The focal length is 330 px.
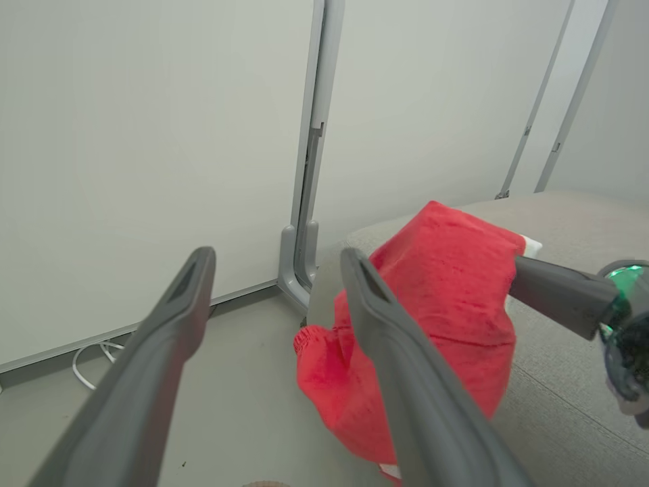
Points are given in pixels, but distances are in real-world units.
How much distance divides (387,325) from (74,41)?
603 mm

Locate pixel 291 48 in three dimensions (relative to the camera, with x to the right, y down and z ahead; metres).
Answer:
(-0.067, -0.396, 0.651)

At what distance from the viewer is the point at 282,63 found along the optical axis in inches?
25.61

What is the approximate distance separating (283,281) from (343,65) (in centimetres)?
56.0

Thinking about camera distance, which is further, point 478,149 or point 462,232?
point 478,149

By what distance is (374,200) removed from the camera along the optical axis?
1.033m

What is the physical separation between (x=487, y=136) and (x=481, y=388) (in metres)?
1.301

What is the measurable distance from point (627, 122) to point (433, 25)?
2.539 feet

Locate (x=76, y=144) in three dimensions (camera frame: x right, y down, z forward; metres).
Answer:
(-0.399, -0.160, 0.482)

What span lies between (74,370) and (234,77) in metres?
0.694

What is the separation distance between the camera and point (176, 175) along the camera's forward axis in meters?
0.611

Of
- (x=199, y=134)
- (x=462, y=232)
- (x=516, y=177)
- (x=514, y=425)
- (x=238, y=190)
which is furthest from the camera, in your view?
(x=516, y=177)

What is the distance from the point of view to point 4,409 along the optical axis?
1.801ft

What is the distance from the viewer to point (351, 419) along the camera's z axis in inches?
6.72

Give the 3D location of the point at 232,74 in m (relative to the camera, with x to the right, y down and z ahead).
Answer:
(-0.172, -0.320, 0.598)

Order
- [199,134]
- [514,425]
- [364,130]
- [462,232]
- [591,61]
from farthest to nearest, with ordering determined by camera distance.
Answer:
[591,61] > [364,130] > [199,134] > [514,425] > [462,232]

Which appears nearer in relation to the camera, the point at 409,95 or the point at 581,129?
the point at 409,95

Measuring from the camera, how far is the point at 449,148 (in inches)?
44.79

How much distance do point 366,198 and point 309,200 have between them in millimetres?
213

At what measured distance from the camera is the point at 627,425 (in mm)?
336

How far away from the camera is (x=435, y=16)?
83.3cm

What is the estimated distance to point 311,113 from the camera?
757mm

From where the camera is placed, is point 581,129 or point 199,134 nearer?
point 199,134
